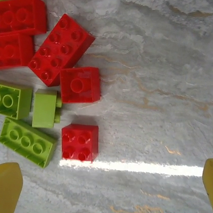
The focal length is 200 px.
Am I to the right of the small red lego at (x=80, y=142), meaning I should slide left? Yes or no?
yes
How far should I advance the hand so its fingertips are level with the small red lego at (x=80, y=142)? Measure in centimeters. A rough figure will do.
Still 8 cm.
